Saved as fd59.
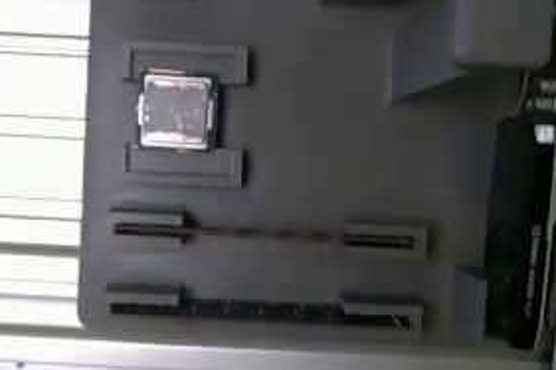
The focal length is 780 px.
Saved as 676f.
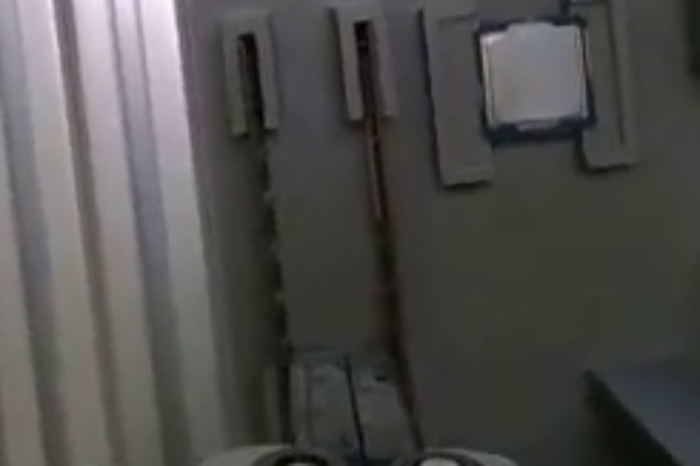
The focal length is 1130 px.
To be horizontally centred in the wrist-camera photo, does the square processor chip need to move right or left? Left
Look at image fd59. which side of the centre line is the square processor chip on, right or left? Left
